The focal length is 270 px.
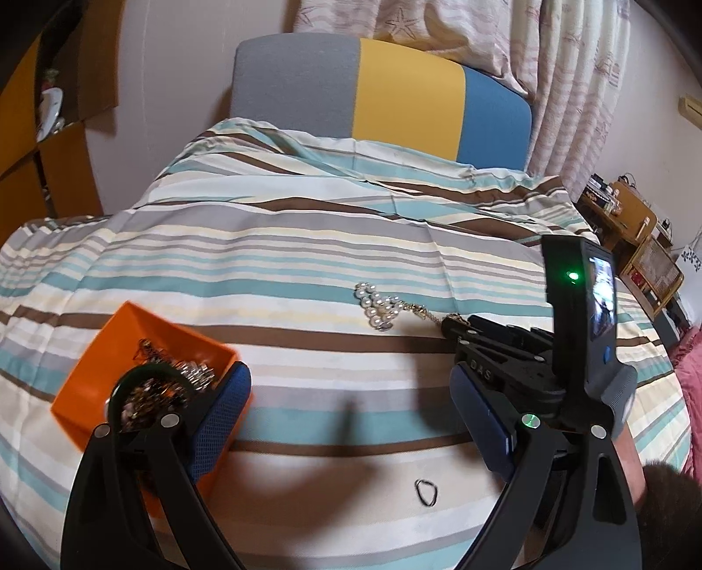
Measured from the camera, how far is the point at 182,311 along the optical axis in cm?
20.4

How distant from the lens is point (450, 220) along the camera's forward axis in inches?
16.26

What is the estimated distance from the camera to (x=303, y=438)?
15.5 cm

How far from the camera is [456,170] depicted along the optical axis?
2.716 feet

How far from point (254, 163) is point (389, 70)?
0.547 meters

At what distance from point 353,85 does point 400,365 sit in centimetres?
80.5

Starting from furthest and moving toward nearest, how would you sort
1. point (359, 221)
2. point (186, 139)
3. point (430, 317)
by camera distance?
point (186, 139)
point (359, 221)
point (430, 317)

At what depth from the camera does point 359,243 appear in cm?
30.7

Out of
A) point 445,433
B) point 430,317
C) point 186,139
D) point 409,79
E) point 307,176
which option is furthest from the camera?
point 186,139

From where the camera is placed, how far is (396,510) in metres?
0.127

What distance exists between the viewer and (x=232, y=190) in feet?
1.220

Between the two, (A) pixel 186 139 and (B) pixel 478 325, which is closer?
(B) pixel 478 325

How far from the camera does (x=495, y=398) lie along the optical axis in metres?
0.081

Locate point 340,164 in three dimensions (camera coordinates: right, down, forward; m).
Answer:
(-0.030, -0.365, 0.701)

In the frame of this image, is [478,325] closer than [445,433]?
No

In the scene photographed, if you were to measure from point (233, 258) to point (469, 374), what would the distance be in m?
0.241

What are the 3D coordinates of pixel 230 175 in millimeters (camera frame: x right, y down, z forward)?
(-224, -221, 434)

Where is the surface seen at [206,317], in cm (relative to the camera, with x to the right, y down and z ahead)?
(-12.3, 2.0, 20.6)

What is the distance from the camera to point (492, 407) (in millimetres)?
77

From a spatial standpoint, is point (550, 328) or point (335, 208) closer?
point (550, 328)

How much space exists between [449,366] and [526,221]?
64.0cm

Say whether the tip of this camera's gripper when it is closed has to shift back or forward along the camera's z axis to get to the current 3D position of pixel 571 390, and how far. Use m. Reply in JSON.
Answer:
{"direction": "back", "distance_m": 0.030}

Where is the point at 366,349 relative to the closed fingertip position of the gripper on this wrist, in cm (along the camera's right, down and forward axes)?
(1.3, 1.0, 8.4)

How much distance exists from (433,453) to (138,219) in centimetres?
42.3

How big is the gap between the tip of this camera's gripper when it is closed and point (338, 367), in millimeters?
71

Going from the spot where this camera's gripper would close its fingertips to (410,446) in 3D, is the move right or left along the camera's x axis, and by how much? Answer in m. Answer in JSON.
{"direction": "right", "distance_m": 0.041}

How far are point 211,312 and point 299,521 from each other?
0.578ft
